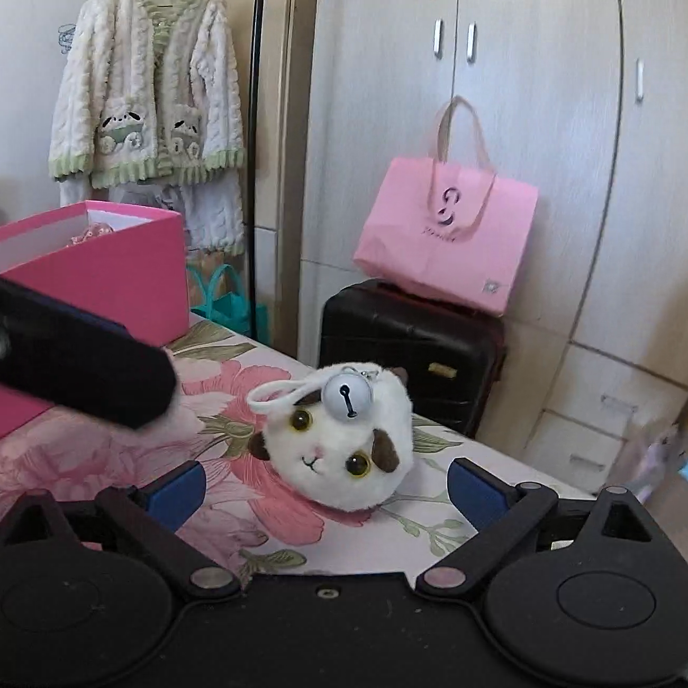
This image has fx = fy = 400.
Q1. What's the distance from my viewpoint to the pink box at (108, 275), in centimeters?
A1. It's about 24.6 cm away.

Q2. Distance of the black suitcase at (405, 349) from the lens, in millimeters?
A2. The camera is 707 mm from the black suitcase at (405, 349).

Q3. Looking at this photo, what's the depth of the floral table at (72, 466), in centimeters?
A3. The depth is 20.0 cm.

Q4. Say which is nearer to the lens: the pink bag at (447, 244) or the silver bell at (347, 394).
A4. The silver bell.

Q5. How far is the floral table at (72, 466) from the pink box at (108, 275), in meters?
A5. It comes to 0.135 m.

